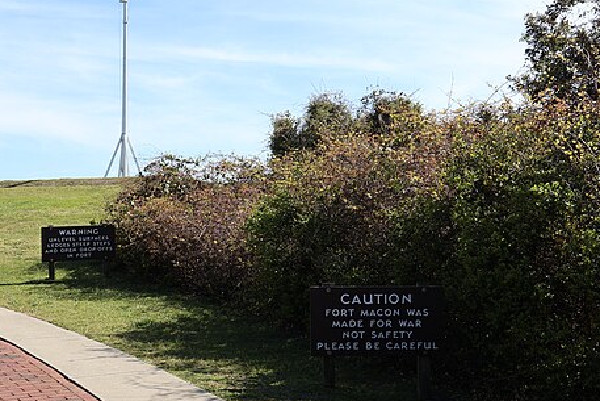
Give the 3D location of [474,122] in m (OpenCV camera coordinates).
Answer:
(1.83, -0.82, 9.45)

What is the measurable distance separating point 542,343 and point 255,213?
19.8ft

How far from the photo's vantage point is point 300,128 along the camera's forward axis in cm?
3437

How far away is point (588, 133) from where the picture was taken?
7798 millimetres

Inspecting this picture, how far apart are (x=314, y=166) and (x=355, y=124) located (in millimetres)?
12712

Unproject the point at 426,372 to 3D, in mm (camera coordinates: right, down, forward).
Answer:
(1130, 1546, 8233)

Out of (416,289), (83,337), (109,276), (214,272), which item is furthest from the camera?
(109,276)

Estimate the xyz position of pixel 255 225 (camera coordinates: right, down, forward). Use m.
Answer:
(-0.61, 0.34, 12.15)

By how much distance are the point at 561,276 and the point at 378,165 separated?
3540 mm

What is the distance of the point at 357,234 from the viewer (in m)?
10.3

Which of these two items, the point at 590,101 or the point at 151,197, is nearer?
the point at 590,101

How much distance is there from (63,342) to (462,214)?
5.18 m

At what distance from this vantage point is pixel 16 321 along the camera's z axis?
39.7 ft

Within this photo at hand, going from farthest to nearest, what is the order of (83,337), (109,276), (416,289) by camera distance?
1. (109,276)
2. (83,337)
3. (416,289)

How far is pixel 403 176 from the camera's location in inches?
370

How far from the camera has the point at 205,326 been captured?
1235 cm

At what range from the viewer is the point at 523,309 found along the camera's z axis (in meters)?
7.44

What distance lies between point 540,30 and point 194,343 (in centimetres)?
1368

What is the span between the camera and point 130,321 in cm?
1253

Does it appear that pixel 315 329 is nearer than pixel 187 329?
Yes

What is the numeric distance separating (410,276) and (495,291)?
4.60ft

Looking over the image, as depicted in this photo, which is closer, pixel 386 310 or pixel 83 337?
pixel 386 310

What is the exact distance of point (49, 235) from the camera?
17.5 m
